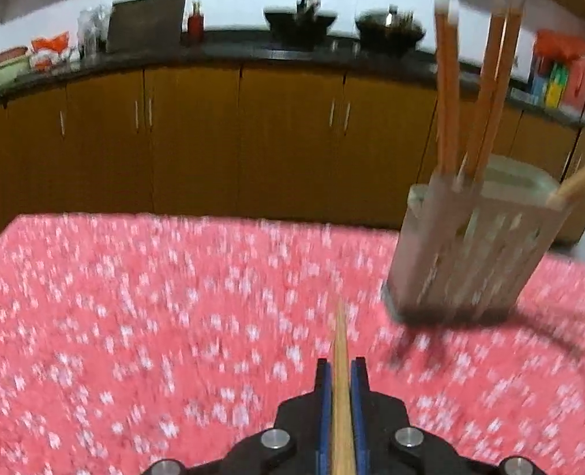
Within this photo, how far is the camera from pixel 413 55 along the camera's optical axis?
1.636m

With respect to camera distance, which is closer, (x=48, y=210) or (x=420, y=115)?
(x=420, y=115)

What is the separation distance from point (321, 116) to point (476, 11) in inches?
46.58

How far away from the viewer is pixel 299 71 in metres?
1.205

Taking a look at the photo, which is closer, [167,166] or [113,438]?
[113,438]

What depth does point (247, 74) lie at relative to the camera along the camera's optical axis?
1.206 meters

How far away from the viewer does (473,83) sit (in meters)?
1.256

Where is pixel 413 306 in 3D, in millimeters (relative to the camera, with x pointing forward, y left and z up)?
(287, -103, -58)

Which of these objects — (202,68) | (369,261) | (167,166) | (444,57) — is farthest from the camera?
(167,166)

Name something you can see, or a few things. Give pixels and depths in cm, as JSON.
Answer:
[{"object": "light wooden chopstick", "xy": [342, 425], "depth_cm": 8.6}]

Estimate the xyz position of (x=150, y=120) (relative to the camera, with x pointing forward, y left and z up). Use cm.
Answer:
(127.8, 56.9, 47.0)

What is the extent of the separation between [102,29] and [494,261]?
2035 millimetres

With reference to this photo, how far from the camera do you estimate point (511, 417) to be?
212 millimetres

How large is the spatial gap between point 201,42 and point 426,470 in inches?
73.75

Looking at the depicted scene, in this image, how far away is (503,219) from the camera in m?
0.231

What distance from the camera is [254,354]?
0.262 metres

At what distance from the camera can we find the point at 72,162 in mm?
1340
